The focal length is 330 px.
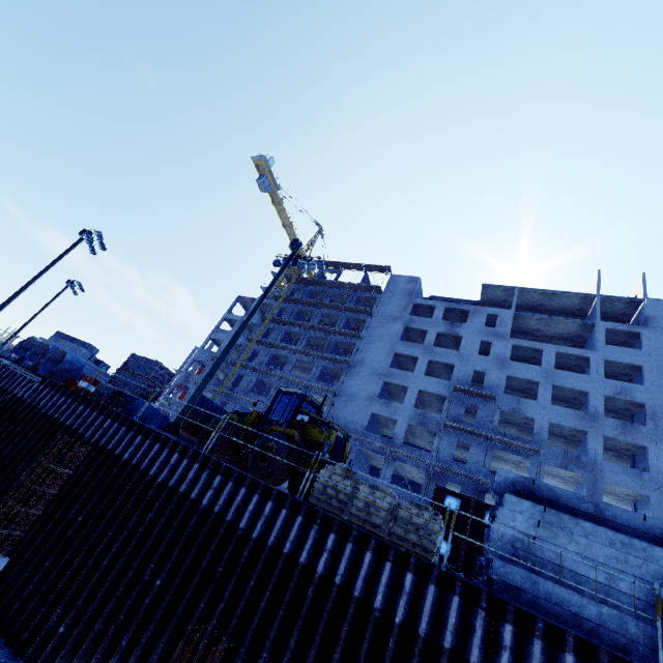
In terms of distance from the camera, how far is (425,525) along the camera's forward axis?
354 inches

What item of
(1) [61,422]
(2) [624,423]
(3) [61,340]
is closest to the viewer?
(1) [61,422]

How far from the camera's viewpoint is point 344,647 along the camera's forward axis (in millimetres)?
7086

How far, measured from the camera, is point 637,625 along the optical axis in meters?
6.56

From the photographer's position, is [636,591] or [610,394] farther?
[610,394]

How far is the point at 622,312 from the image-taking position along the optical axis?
3719 cm

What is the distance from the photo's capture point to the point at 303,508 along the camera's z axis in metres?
9.00

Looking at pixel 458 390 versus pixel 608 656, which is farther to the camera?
pixel 458 390

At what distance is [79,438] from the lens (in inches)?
510

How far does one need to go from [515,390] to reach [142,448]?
36.7 metres

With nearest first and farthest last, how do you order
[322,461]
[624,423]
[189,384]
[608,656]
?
[608,656]
[322,461]
[624,423]
[189,384]

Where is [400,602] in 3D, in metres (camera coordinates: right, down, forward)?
(1.51, 5.92, 7.25)

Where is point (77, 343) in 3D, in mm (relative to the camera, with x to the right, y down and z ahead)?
(-18712, 877, 24391)

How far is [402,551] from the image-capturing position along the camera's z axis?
791cm

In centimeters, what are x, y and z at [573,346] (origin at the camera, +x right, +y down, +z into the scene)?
(2832, 176, 3881)

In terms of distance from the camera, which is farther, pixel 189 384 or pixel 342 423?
pixel 189 384

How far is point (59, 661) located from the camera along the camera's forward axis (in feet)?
27.5

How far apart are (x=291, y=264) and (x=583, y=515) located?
1624 cm

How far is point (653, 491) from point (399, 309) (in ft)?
93.1

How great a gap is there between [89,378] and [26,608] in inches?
355

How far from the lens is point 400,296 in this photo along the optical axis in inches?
1762

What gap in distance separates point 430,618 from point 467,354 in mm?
32669

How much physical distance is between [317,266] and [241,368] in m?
30.0
